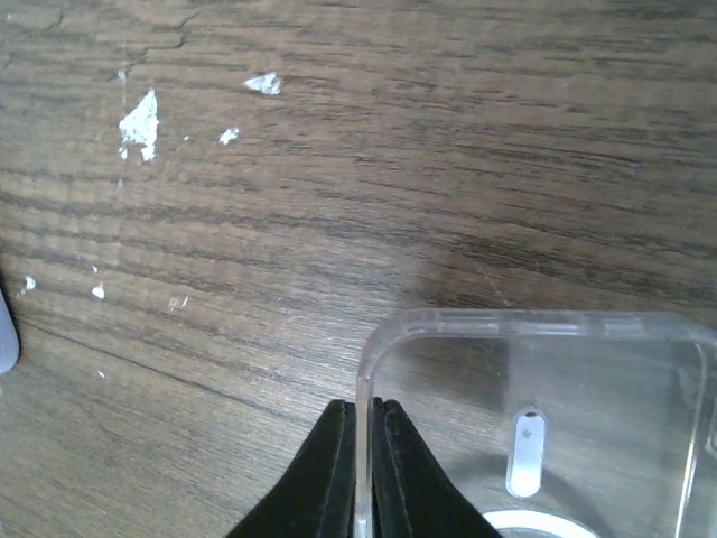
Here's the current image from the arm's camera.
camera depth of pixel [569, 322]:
9.9 cm
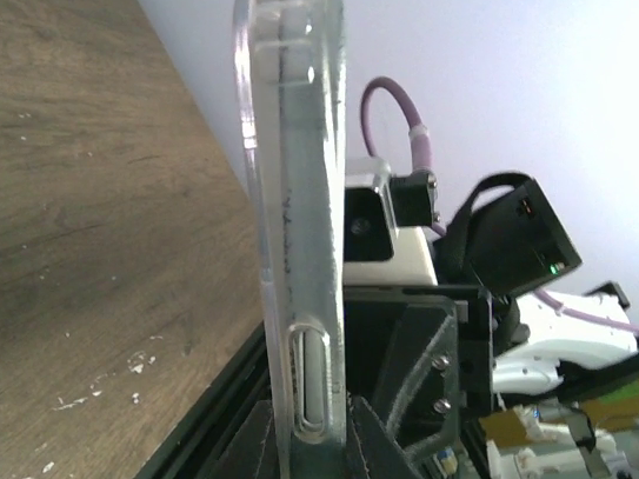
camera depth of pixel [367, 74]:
70.6 cm
